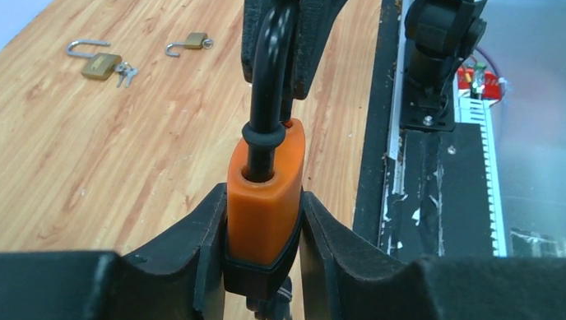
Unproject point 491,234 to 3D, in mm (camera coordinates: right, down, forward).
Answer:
(229, 82, 397)

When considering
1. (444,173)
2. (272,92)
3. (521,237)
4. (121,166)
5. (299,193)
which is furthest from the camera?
(121,166)

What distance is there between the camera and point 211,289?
71mm

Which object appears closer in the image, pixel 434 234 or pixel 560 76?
pixel 434 234

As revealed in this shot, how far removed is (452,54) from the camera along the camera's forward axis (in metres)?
0.44

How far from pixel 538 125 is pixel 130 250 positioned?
546 millimetres

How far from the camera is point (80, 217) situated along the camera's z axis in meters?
0.44

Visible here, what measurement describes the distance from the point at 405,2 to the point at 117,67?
1.751ft

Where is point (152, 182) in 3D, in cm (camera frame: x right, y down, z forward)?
(-17.3, 2.9, 46.6)

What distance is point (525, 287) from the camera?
0.03 metres

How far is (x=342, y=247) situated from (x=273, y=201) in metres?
0.02

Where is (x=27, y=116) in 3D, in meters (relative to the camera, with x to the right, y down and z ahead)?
(-0.413, -0.070, 0.553)

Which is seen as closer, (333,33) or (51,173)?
(51,173)

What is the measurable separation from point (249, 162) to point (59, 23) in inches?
31.91

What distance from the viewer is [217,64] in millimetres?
593

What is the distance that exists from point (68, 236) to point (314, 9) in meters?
0.46

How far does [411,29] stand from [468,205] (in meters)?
0.22

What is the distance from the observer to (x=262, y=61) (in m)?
0.08

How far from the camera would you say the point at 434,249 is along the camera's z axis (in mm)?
392

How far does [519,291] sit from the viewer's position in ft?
0.11

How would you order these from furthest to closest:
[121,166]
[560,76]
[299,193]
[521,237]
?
[560,76]
[121,166]
[521,237]
[299,193]

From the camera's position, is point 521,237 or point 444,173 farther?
point 444,173

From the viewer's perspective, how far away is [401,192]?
0.44 meters
